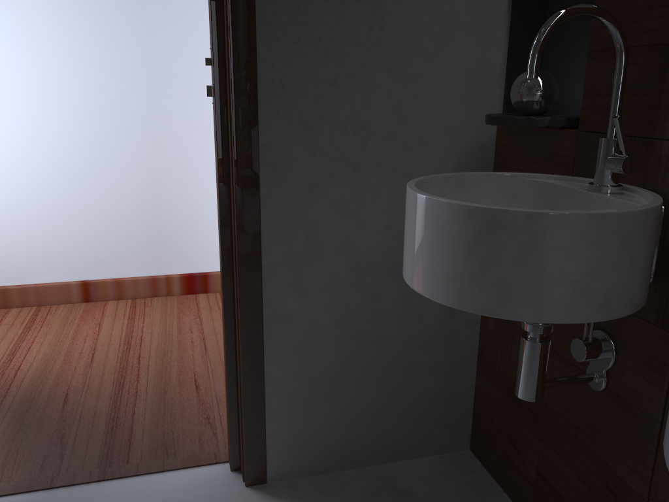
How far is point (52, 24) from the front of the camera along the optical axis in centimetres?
253

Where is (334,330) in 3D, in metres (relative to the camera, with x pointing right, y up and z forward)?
(0.00, -0.21, 1.50)

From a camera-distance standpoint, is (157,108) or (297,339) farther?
(157,108)

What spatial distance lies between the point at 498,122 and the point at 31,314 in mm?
2346

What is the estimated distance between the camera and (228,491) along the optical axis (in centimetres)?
154

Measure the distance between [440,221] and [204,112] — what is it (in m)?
2.14

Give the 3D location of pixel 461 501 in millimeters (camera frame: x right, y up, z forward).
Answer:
(331, -651, 1510)

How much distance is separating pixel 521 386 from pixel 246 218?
0.70 m

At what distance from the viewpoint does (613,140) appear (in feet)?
3.29

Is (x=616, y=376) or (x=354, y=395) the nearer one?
(x=616, y=376)

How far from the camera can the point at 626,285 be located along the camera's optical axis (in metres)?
0.86

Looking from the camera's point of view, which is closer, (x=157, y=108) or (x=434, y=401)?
(x=434, y=401)

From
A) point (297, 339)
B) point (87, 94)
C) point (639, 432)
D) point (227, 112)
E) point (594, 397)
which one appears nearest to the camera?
point (639, 432)

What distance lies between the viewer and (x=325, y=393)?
154 centimetres

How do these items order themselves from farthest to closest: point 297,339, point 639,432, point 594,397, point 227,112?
point 297,339 > point 227,112 > point 594,397 > point 639,432

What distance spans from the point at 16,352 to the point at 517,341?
1.94m

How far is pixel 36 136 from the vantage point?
2623 mm

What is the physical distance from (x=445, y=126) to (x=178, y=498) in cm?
117

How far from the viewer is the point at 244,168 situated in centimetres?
133

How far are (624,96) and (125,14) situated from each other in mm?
2260

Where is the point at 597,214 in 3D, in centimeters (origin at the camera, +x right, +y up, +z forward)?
(37, 5, 81)

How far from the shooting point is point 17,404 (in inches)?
76.2

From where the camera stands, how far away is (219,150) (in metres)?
1.38
